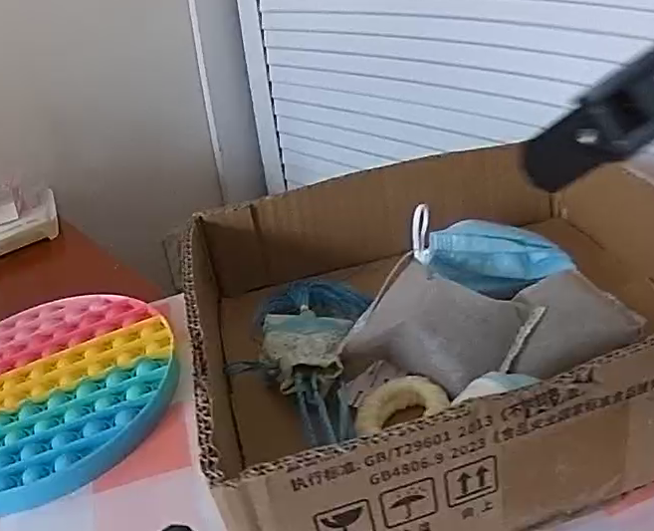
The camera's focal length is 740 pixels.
Q: When you look at this picture and think about how far things are from the camera, which would you say is nearer, the point at (x=245, y=191) or the point at (x=415, y=113)? Reply in plain English.
A: Comparing the point at (x=245, y=191) with the point at (x=415, y=113), the nearer to the camera is the point at (x=415, y=113).
Q: I want to know how far the point at (x=323, y=472) is from the camera. Give it in centimetres. Reply in plain English.
A: Seen from the camera, the point at (x=323, y=472) lies at a depth of 24 cm.
Q: Between the point at (x=516, y=401) and the point at (x=204, y=166), which is further from where the shot was taken? Reply in plain English.
A: Measured from the camera, the farther of the point at (x=204, y=166) and the point at (x=516, y=401) is the point at (x=204, y=166).
Q: How far away from the viewer does the point at (x=518, y=60) sit (centimetres)? Reply in plain English.
A: Seen from the camera, the point at (x=518, y=60) lies at a depth of 67 cm.
Q: Depth estimate for the point at (x=181, y=482), please. Give it in centimetres. Reply in plain English.
A: Along the camera's viewing axis, the point at (x=181, y=482) is 35 cm out.
